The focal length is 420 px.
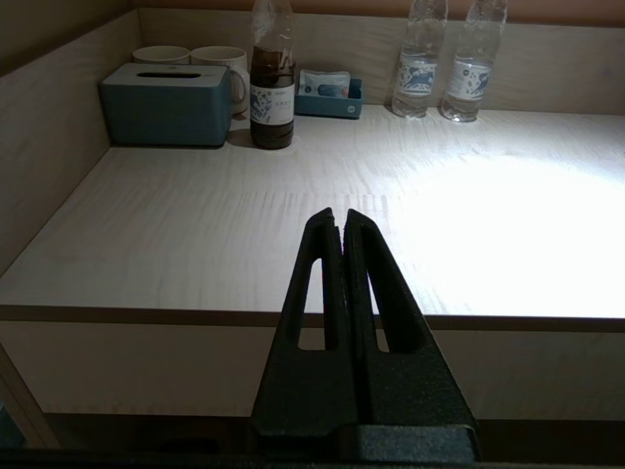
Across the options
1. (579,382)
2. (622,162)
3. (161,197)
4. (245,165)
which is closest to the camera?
(579,382)

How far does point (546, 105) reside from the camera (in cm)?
82.3

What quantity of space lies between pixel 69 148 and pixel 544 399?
0.62m

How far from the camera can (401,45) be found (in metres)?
0.74

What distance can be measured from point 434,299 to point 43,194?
42.8 centimetres

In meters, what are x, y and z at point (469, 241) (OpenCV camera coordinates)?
(0.172, 0.008, 0.470)

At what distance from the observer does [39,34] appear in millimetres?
463

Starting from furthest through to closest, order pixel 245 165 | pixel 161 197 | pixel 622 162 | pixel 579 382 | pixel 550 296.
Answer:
pixel 622 162
pixel 245 165
pixel 161 197
pixel 579 382
pixel 550 296

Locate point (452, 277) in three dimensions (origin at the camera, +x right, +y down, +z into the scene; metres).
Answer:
(0.138, 0.042, 0.423)

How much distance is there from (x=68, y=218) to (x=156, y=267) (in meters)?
0.15

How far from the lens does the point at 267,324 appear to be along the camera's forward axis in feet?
1.26

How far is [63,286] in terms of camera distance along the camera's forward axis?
15.29 inches

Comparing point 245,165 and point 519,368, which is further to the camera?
point 245,165

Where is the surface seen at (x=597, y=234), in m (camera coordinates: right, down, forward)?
(0.330, 0.000, 0.495)

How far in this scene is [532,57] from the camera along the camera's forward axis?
30.26 inches

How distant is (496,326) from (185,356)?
293mm

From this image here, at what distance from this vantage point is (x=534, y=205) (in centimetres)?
54.2

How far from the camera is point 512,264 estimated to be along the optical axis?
0.44 metres

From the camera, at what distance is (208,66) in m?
0.66

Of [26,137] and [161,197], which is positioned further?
[161,197]

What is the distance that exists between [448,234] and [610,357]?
19.5 centimetres

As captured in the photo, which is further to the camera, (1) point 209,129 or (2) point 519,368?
(1) point 209,129

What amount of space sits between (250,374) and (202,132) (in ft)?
1.16
